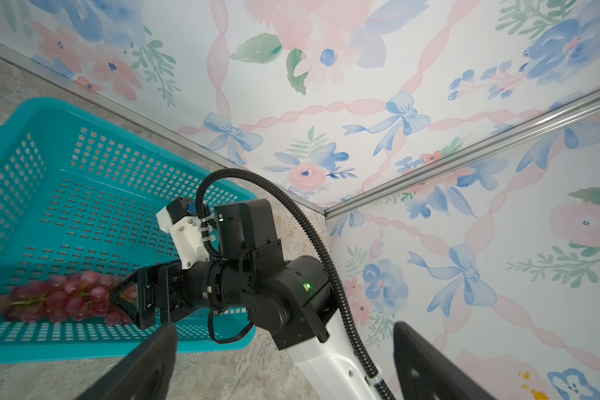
1. Would turning the camera left swing it away from or toward the teal basket near (74, 184)?
A) toward
B) away from
A)
2. Tapping the teal basket near (74, 184) on its left edge sends it which way, toward the centre or away from the centre of the image?
A) toward the centre
B) away from the centre
A)
3. Swiping the green leaf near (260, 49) away from the gripper: right or left, from the camera's view?
A) left
B) right
A)
